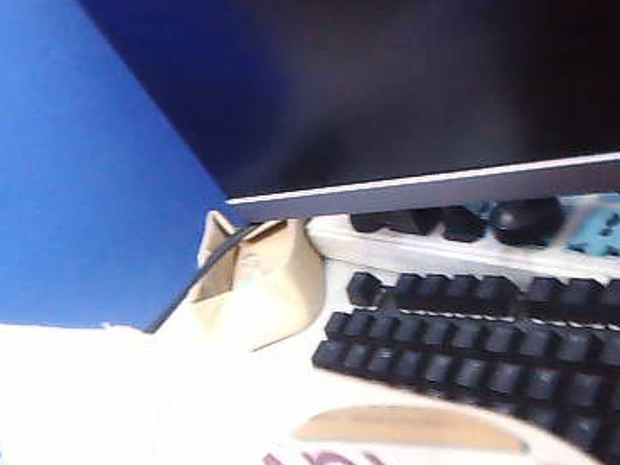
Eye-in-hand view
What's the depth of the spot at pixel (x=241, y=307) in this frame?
55.5 centimeters
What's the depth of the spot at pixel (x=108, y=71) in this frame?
58.0 centimeters
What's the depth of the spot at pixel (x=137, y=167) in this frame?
60.9 centimeters
